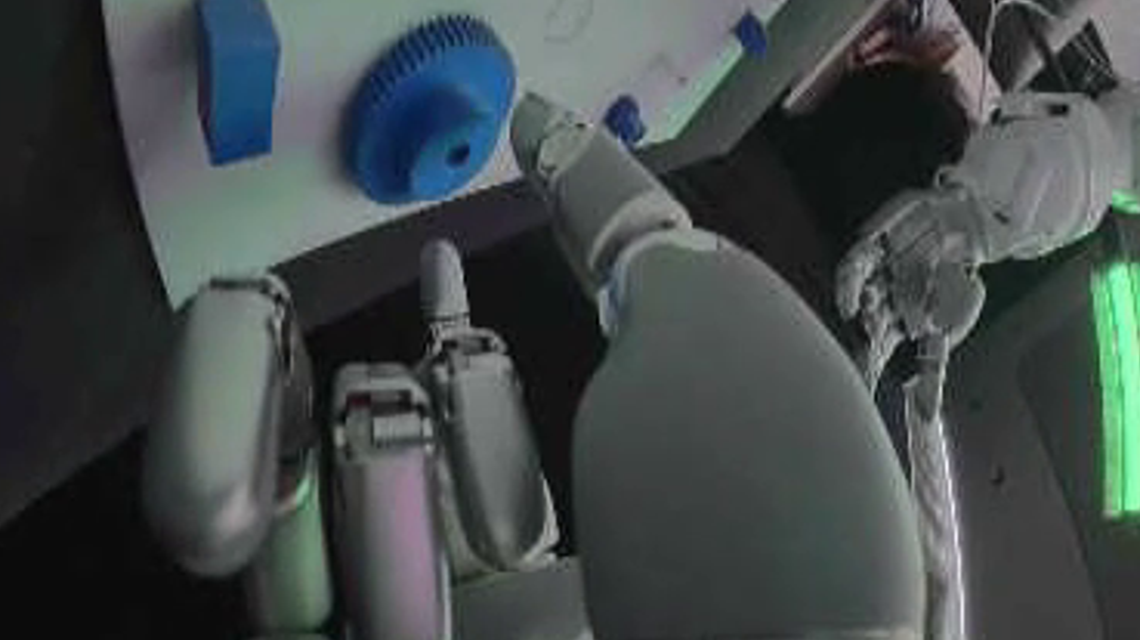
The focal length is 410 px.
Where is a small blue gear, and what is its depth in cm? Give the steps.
Pixel: (427, 115)
Edge pixels: (360, 183), (500, 43)
Size in the image = sqrt((500 - 360)**2 + (183 - 43)**2) = 198 px
Real size ~ 5.5 cm
Distance = focal length * real size / size in the image = 410 * 5.5 / 198 = 11.4 cm
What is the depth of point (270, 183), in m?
0.103
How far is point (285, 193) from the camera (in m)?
0.111
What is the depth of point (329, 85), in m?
0.094
